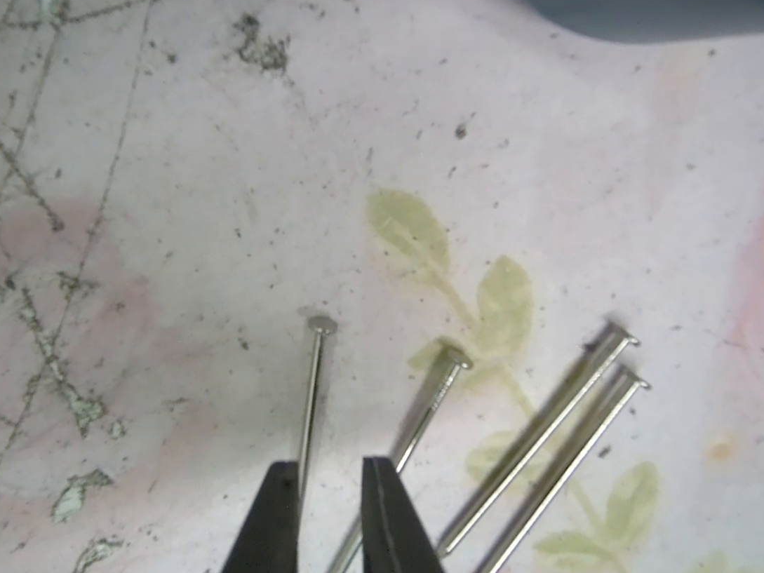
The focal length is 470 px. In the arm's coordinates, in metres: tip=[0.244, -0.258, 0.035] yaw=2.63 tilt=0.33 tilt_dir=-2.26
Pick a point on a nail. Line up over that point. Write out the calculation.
Nail: pixel (617, 340)
Where the gripper would land: (328, 423)
Gap right in the picture ≈ 0.072 m
Gap up in the picture ≈ 0.020 m
Picture right, in the arm's axes = (cos(yaw), sin(yaw)) = (cos(2.63), sin(2.63)) = (-0.872, 0.490)
Picture up, in the arm's axes = (-sin(yaw), cos(yaw)) = (-0.490, -0.872)
Move = gap right × picture right + gap up × picture up = 0.072 × (-0.872, 0.490) + 0.020 × (-0.490, -0.872) = (-0.073, 0.018) m
Goal = tip + move = (0.244, -0.258) + (-0.073, 0.018) = (0.171, -0.240) m
Length of the move = √((-0.073)² + 0.018²) = 0.075 m
Lined up before moving (within 0.02 m)? 0.075 ≥ 0.02, so no
